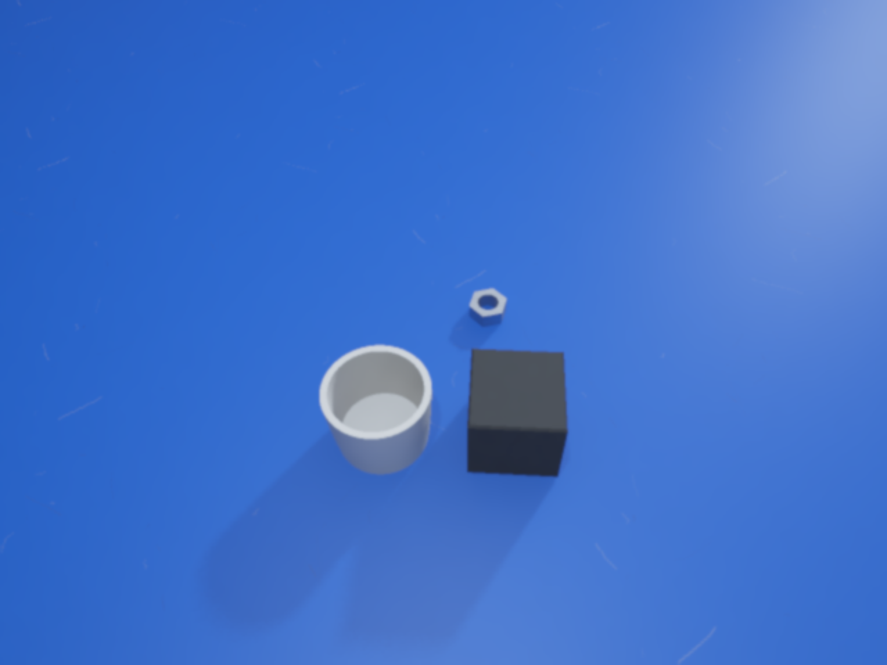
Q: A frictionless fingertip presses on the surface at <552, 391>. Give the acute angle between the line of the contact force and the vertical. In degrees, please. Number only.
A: 0
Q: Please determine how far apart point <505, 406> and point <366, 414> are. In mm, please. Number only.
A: 68
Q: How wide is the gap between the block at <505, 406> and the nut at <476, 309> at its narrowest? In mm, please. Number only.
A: 41
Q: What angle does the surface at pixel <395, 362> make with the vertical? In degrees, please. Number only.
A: 3
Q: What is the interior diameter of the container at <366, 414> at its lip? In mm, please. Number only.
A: 39
